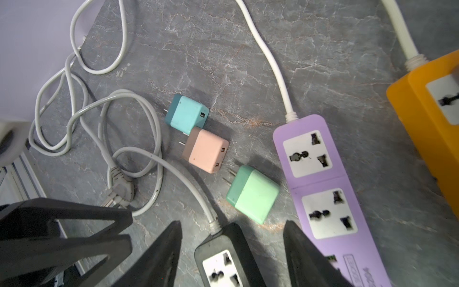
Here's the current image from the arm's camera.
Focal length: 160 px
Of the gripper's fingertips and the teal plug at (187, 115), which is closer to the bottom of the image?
the gripper's fingertips
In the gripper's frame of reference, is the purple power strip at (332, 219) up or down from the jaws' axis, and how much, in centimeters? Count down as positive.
3.1
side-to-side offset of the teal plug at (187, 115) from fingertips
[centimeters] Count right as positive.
-5.4
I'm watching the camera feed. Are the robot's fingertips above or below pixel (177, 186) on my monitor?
below
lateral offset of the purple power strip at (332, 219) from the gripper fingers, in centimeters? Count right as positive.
8.6
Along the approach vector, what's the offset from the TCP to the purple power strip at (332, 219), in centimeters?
3.0
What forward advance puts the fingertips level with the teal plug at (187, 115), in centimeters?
13.4
